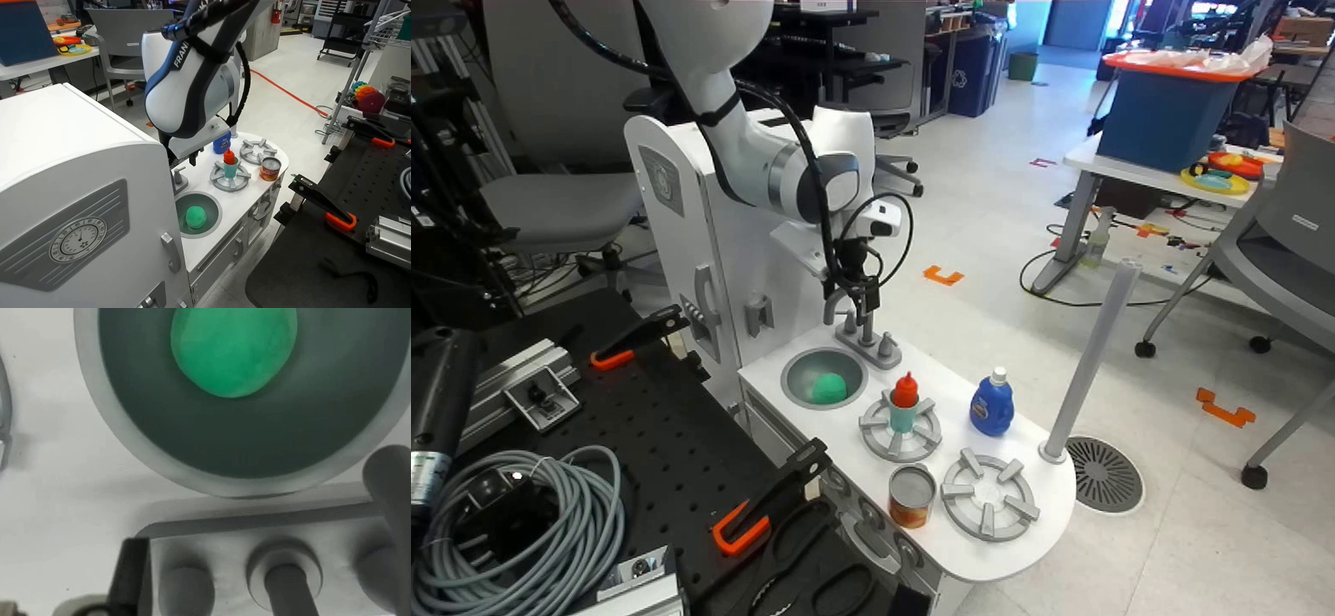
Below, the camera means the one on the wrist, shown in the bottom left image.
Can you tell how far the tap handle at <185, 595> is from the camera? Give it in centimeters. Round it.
Approx. 29 centimeters
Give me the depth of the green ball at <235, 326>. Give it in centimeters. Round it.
Approx. 29 centimeters
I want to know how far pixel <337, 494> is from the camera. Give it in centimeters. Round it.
Approx. 32 centimeters
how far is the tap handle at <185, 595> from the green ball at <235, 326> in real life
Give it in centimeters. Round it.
Approx. 14 centimeters
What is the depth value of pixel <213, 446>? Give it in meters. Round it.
Approx. 0.29 meters
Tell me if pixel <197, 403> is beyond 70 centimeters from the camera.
No
